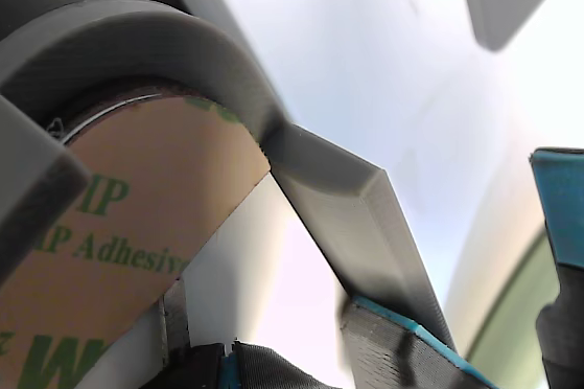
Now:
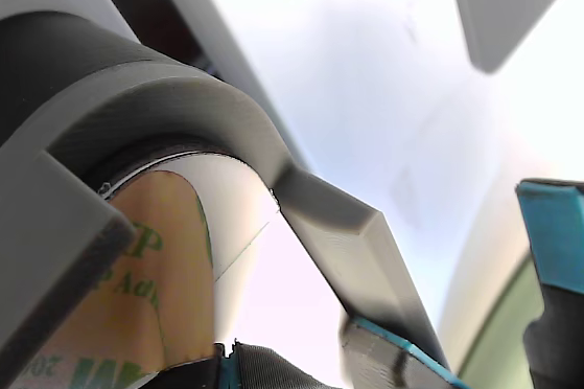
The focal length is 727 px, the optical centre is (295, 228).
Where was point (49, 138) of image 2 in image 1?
[0, 77]
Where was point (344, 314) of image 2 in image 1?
[342, 292]
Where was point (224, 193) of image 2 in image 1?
[203, 145]
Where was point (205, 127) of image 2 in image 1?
[182, 69]
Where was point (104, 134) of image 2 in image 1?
[64, 73]
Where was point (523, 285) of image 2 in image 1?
[528, 274]
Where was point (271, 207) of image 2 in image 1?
[260, 166]
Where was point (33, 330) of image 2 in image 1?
out of view
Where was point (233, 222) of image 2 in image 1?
[214, 180]
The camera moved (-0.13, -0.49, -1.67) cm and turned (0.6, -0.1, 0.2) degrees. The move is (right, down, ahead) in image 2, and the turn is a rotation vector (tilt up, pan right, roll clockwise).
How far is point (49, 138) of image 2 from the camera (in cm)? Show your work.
Same point in image 1: (0, 77)
Lens distortion: too large to triangulate
Depth by eye ≈ 9.8 cm
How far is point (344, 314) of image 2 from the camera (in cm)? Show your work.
Same point in image 1: (342, 292)
Lens distortion: small
Corrected for the turn = (342, 292) rotated by (-0.6, 0.1, -0.2) degrees = (344, 300)
Shift in y = 300 - 314 = -14 px
Pixels from centre = 300 - 228 = 72 px
Depth = (focal length × move down - pixels from centre × move ahead) / shift = (727 × (-0.49) - 72 × (-1.67)) / (-14) = (-356.23 - (-120.24)) / (-14) = -235.99 / (-14) = 16.9 cm
